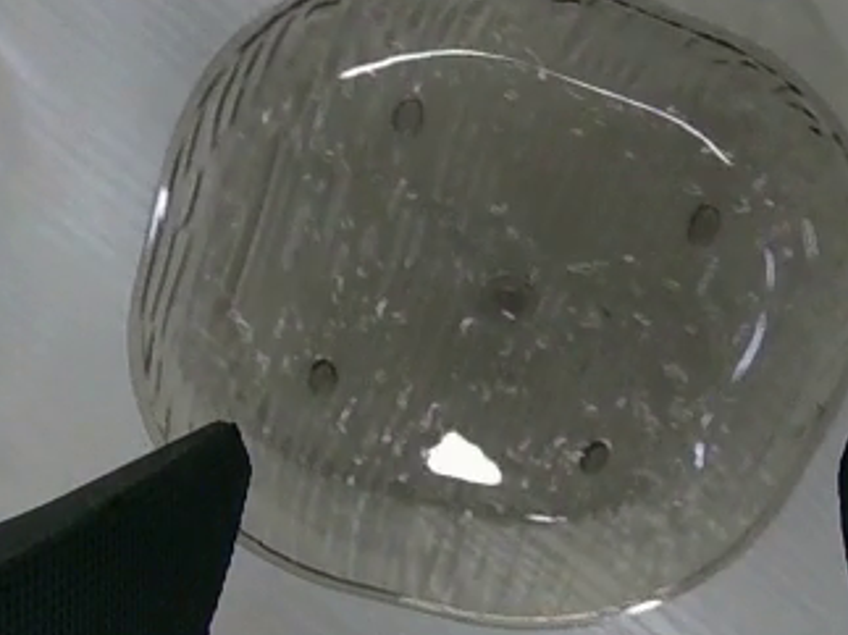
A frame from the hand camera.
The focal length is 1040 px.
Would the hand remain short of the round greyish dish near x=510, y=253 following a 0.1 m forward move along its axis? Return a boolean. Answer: False
